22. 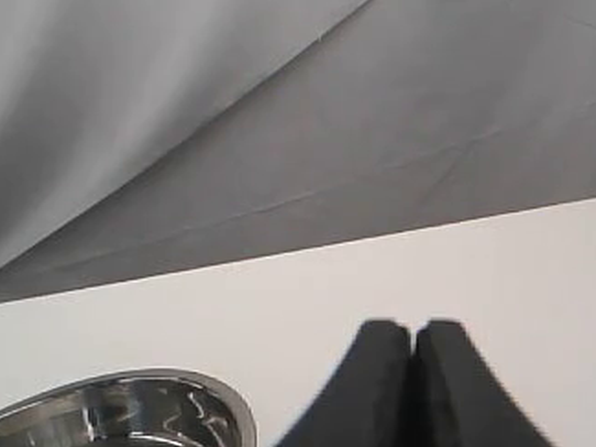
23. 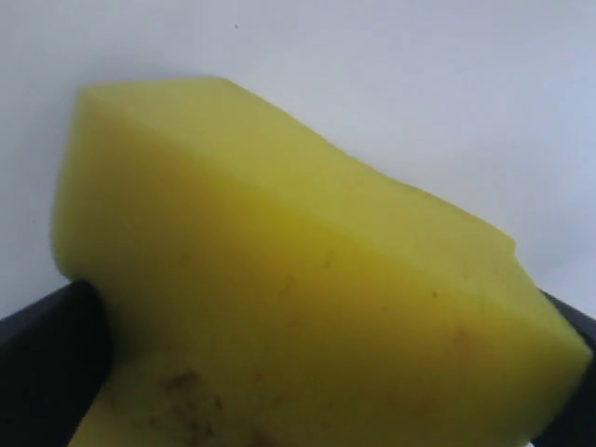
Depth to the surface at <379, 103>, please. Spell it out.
fourteen centimetres
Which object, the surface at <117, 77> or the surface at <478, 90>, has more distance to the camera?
the surface at <117, 77>
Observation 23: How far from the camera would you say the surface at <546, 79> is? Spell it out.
thirteen centimetres
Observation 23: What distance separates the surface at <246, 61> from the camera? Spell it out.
fourteen centimetres
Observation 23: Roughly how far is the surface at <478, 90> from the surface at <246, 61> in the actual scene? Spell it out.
seven centimetres
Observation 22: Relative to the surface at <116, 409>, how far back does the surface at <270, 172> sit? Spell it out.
seventy centimetres
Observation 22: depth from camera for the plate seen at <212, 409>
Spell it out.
fifty-two centimetres
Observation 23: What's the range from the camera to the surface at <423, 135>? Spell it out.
fourteen centimetres
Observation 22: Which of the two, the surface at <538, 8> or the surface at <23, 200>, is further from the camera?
the surface at <23, 200>
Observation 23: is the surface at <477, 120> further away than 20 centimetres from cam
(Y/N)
N
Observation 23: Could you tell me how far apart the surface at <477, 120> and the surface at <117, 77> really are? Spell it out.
eleven centimetres
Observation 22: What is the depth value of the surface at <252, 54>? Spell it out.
one hundred nineteen centimetres
